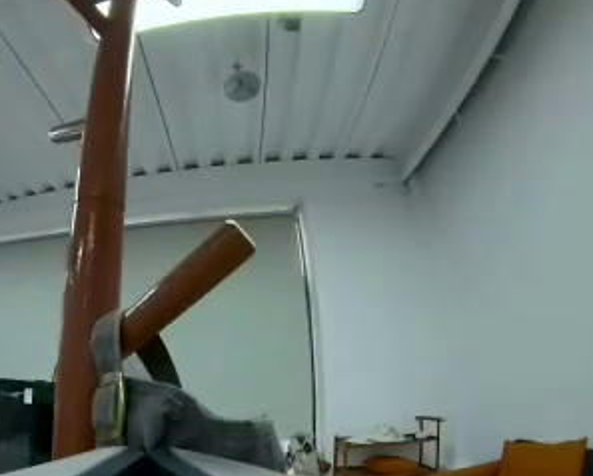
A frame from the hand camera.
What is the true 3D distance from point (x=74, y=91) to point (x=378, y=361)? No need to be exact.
9 ft
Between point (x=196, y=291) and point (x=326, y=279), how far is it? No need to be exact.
8 ft
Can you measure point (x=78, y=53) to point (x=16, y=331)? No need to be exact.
8 ft
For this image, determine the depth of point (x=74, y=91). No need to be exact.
5 ft
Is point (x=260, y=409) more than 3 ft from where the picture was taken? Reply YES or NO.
YES
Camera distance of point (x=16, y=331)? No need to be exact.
6 ft
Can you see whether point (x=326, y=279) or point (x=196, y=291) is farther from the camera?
point (x=326, y=279)
